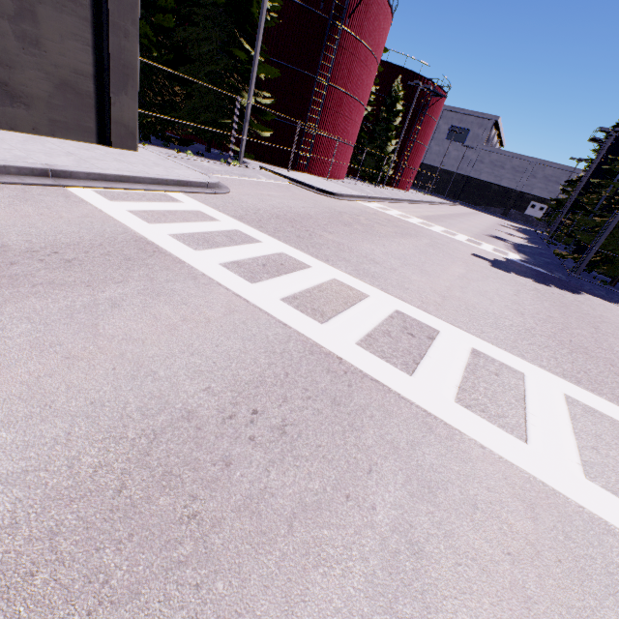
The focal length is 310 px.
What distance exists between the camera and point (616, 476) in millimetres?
3398

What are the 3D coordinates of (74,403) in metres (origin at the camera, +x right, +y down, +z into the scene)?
(-1.83, 0.73, 2.41)

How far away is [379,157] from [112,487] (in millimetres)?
40056

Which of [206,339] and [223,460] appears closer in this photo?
[223,460]

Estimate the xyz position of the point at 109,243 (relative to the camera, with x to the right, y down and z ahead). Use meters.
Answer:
(-3.21, -1.06, 4.97)

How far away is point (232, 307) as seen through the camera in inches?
169

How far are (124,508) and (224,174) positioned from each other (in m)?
14.2

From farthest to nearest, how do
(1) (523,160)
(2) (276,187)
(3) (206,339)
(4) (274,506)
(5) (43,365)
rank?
(1) (523,160) → (2) (276,187) → (3) (206,339) → (5) (43,365) → (4) (274,506)

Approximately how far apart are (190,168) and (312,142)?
14.5m

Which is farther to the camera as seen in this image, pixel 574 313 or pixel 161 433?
pixel 574 313

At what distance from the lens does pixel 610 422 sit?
436cm

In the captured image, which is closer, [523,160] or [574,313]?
[574,313]

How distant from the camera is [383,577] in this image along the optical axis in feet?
6.42

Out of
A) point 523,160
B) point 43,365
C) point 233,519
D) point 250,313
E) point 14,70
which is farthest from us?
point 523,160

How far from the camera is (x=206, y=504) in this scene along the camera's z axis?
2.05 m

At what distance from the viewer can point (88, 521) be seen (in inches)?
70.8

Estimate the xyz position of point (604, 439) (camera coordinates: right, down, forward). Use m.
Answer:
(3.75, 1.66, 3.95)

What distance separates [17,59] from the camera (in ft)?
27.0

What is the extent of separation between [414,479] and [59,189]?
8.31m

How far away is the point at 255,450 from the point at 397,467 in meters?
1.26

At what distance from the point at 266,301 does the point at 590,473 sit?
14.3ft

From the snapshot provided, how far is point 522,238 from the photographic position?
2886 cm

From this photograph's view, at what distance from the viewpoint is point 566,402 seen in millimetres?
4496
